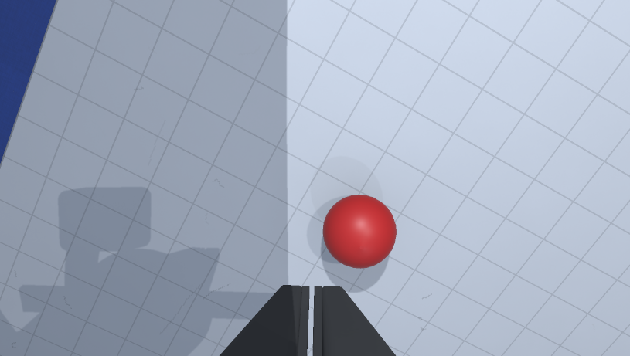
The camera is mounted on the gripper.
Operator: Length of the straight line joining pixel (335, 77) and the ball seen at (359, 231)? Give it in centimetres.
Robot: Around 8.3 cm.
Operator: Of the two, pixel (627, 258) and the ball seen at (359, 231), which one is farther back?
Robot: Pixel (627, 258).
Operator: In this picture, how far from the camera is pixel (626, 350)? Give it in centimetres.
Robot: Around 28.6 cm.
Operator: please estimate depth for pixel (335, 77)
Give it in centimetres.
Robot: Around 24.0 cm.
Operator: Between pixel (229, 17) and pixel (297, 252), which is at greater depth?
Robot: Pixel (297, 252).
